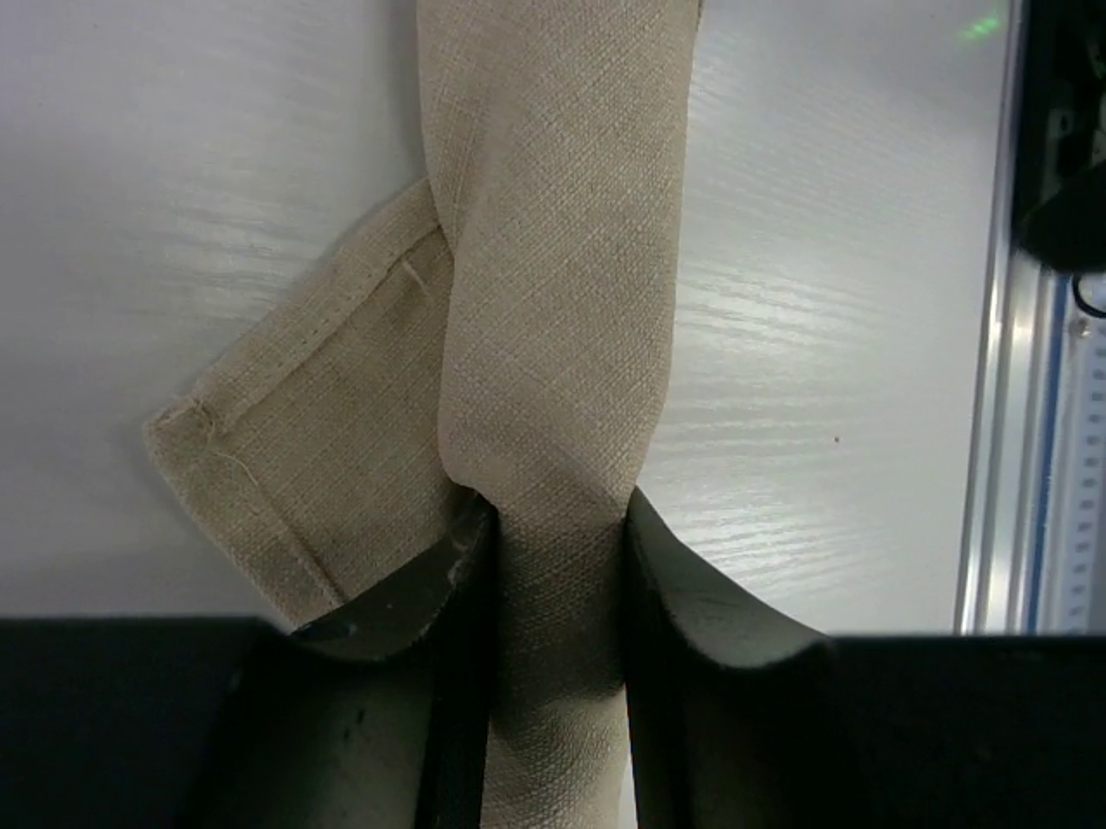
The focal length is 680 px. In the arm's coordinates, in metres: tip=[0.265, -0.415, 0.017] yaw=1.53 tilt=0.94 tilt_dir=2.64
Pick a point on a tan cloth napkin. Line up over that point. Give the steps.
Tan cloth napkin: at (477, 344)
Spot straight below the gripper: (532, 494)
Error right in the image: about -0.024 m
Error up in the image: about 0.034 m
Image right, in the arm's axes = (cos(yaw), sin(yaw)) = (cos(1.53), sin(1.53)) = (0.041, 0.999)
Image up, in the arm's axes = (-sin(yaw), cos(yaw)) = (-0.999, 0.041)
Move = error right * image right + error up * image up = -0.024 * (0.041, 0.999) + 0.034 * (-0.999, 0.041) = (-0.035, -0.023) m
New position = tip + move = (0.265, -0.415) + (-0.035, -0.023) = (0.230, -0.438) m
Distance to move = sqrt((-0.035)^2 + (-0.023)^2) = 0.042 m
Lined up already (within 0.02 m)? 0.042 >= 0.02, so no
